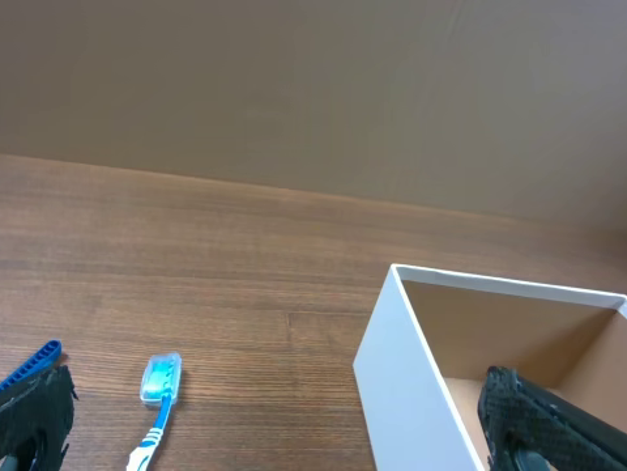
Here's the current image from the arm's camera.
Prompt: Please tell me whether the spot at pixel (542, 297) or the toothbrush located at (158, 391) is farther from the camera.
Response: The spot at pixel (542, 297), I'd say.

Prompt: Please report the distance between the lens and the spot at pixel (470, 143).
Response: The camera is 63.1 centimetres from the spot at pixel (470, 143).

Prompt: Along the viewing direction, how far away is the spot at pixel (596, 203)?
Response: The spot at pixel (596, 203) sits about 72.5 centimetres away.

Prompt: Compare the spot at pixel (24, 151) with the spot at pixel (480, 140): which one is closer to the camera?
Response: The spot at pixel (24, 151) sits closer.

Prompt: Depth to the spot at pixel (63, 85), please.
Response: Estimated at 50.0 centimetres.

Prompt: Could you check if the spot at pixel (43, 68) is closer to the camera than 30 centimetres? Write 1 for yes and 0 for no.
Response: 0

